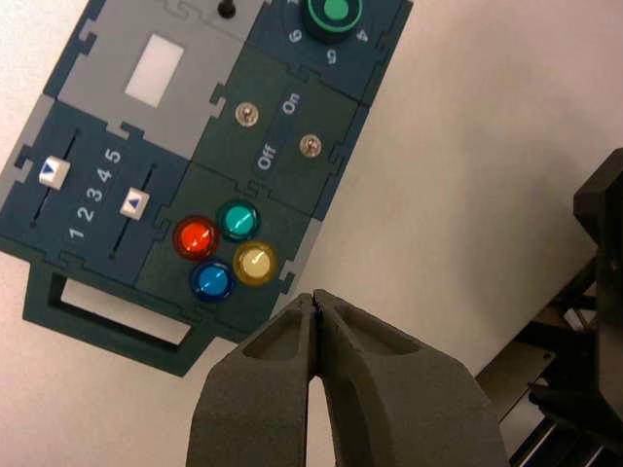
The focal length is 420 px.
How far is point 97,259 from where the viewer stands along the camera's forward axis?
11.21 inches

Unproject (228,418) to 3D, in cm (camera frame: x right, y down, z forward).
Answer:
(-1.4, 3.1, 6.9)

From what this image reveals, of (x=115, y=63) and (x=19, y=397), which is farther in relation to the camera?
(x=19, y=397)

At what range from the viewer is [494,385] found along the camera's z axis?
57.9 centimetres

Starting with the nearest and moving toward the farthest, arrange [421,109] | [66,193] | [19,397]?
[66,193] < [19,397] < [421,109]

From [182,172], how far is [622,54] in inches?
21.14

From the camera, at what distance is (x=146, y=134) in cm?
29.5

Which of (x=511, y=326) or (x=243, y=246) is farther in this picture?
(x=511, y=326)

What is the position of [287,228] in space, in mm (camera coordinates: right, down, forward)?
(-19, -4, 322)

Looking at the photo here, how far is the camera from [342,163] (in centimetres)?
33.6

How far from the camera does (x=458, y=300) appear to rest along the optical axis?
459 millimetres

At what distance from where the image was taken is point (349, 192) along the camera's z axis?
428mm

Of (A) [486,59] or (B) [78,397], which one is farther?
(A) [486,59]

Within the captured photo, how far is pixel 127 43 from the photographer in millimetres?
294

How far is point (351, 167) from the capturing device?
0.429 meters

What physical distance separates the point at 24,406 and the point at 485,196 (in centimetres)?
49.1

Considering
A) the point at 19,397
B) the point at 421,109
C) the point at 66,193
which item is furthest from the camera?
the point at 421,109

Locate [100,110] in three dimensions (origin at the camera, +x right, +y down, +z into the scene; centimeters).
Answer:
(-14.8, -8.7, 28.7)

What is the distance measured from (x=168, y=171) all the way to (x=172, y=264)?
6.7 cm

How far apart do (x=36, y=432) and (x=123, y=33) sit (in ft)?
1.111

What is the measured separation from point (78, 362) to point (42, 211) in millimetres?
155

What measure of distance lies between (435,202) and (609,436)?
10.76 inches

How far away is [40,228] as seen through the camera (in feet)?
0.901
